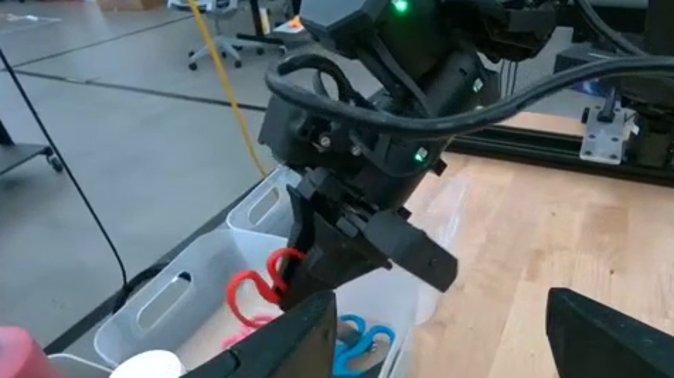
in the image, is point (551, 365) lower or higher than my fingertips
lower

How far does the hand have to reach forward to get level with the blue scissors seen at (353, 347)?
approximately 0.212 m

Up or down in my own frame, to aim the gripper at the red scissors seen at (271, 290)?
down

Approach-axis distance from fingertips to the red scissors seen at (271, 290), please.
approximately 0.191 m

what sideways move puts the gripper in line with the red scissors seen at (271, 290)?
left by 0.099 m

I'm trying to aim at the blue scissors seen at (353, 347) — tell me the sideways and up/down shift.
left by 0.045 m and down by 0.161 m

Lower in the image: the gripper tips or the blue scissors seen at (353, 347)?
the blue scissors seen at (353, 347)

